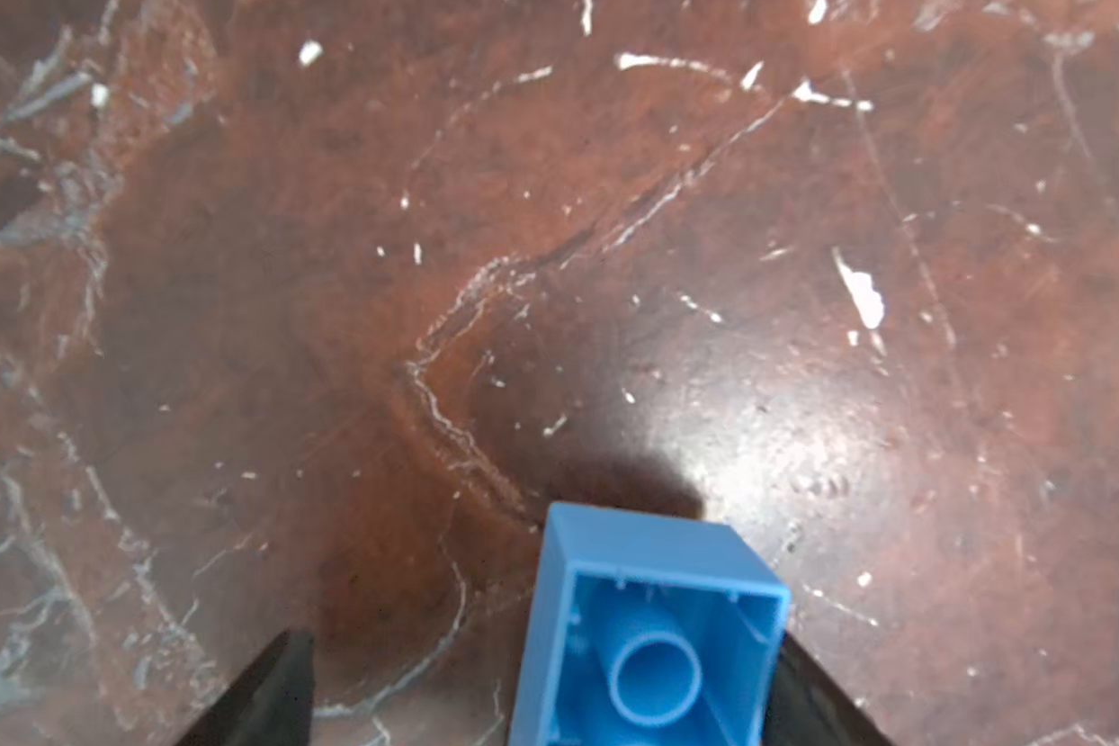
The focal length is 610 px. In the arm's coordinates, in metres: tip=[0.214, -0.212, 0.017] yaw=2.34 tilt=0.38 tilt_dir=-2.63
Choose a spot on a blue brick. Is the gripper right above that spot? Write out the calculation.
Blue brick: pixel (657, 613)
Going straight down, the gripper lands at: (527, 671)
Offset right in the picture: about 0.018 m
Offset up in the picture: about 0.012 m
Picture right, in the arm's axes = (cos(yaw), sin(yaw)) = (cos(2.34), sin(2.34)) = (-0.696, 0.718)
Picture up, in the arm's axes = (-sin(yaw), cos(yaw)) = (-0.718, -0.696)
Move = offset right * picture right + offset up * picture up = 0.018 * (-0.696, 0.718) + 0.012 * (-0.718, -0.696) = (-0.021, 0.005) m
Goal = tip + move = (0.214, -0.212) + (-0.021, 0.005) = (0.193, -0.207) m
Length of the move = sqrt((-0.021)^2 + 0.005^2) = 0.022 m
Lined up (within 0.02 m)? 0.022 >= 0.02, so no
